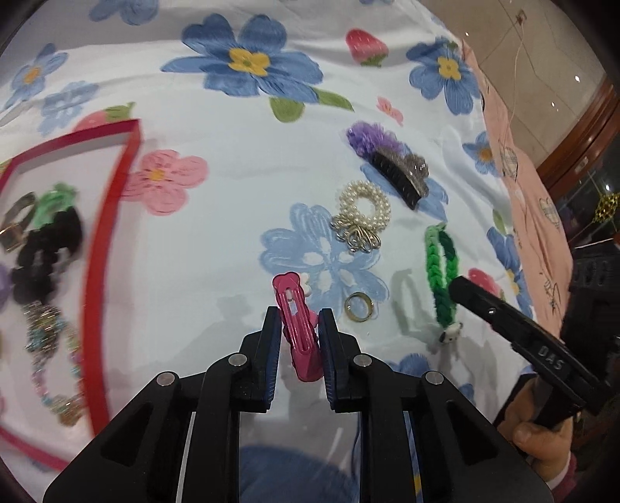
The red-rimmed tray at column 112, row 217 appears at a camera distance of 138mm.
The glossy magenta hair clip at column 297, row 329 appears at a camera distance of 118mm.
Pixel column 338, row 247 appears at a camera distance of 203mm.
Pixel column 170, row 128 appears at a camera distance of 203mm.
